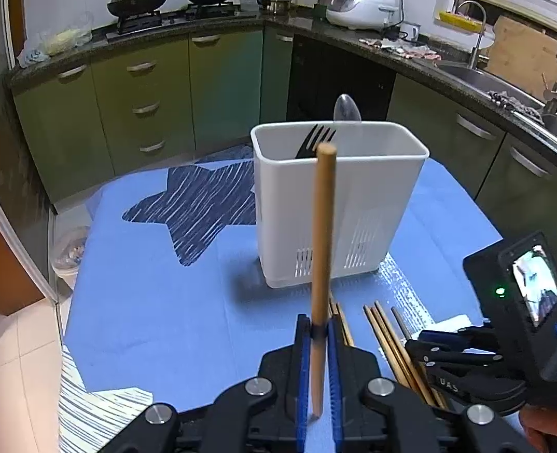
1. Please report the distance between the lens and the spot at (157, 204). Report lengths in metres.
0.43
2. Please report the distance between the lens and the spot at (102, 134). Report lengths in metres.
1.36
3. Please report the distance between the lens and the spot at (329, 27). Report lengths in metres.
1.23
4. Please report the distance between the lens and the spot at (238, 145). Report lengths in metres.
1.87
5. Please report the distance between the lens and the spot at (169, 10). Report lengths in metres.
1.53
6. Please report the distance between the lens and the spot at (65, 108). Report lengths in metres.
1.16
